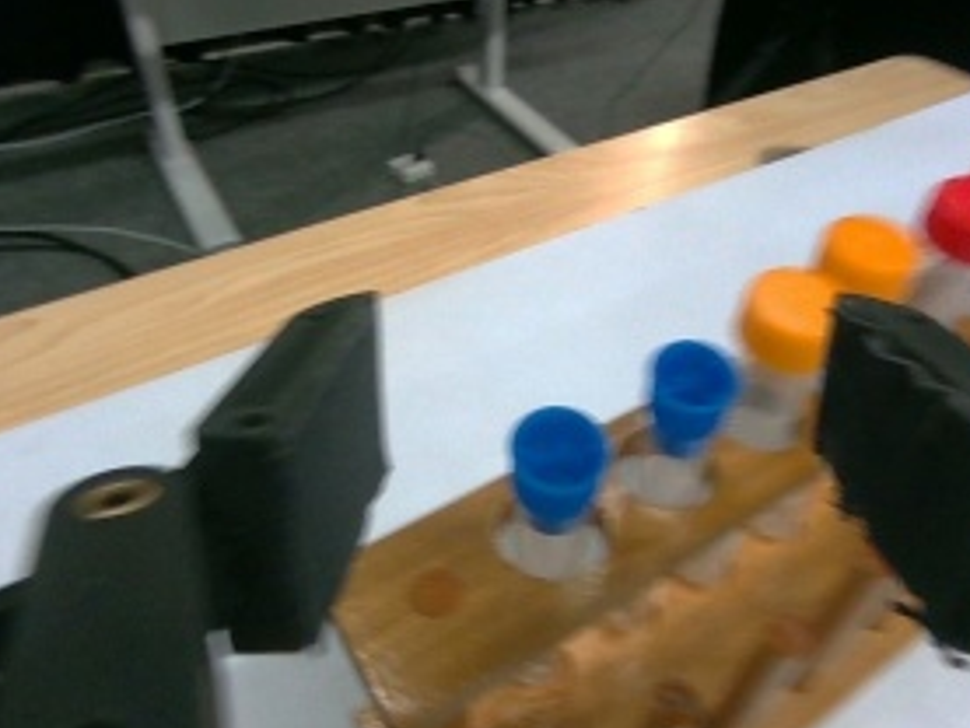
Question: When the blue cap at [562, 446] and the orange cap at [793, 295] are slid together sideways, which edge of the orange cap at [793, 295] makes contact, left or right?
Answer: Left.

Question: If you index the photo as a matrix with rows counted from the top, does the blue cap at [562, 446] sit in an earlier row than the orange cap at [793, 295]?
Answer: No.

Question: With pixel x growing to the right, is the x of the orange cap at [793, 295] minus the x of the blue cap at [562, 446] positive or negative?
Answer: Positive.

